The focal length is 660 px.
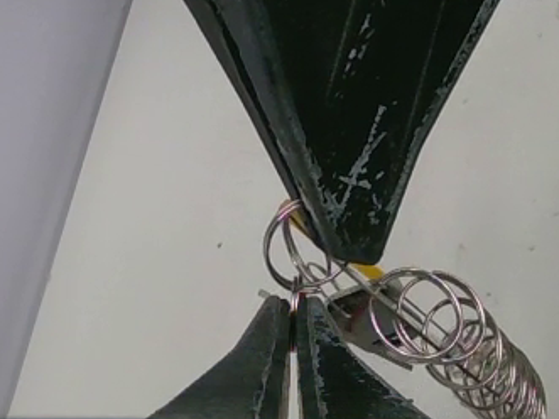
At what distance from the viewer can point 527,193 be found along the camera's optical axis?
466 millimetres

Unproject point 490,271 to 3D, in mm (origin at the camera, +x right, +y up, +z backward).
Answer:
(147, -43, -457)

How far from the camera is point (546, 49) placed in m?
0.507

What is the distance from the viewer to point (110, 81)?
2.720ft

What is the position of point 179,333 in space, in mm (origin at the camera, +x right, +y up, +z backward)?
(-89, -111, -592)

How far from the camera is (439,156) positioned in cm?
52.0

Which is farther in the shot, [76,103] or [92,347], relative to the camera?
[76,103]

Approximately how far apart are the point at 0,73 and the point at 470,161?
1.736ft

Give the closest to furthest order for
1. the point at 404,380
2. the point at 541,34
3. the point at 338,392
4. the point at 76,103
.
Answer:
1. the point at 338,392
2. the point at 404,380
3. the point at 541,34
4. the point at 76,103

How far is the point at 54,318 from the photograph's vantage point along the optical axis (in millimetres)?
698

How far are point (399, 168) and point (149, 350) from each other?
1.638 ft

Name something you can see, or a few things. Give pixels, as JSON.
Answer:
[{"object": "thin silver keyring", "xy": [287, 252]}]

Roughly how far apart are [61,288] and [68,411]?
140mm

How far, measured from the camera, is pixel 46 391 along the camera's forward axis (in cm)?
65.8

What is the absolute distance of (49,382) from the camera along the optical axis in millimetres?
661

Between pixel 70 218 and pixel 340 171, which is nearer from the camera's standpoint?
pixel 340 171

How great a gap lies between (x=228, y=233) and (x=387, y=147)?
47.3cm

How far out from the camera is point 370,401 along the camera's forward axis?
0.086m
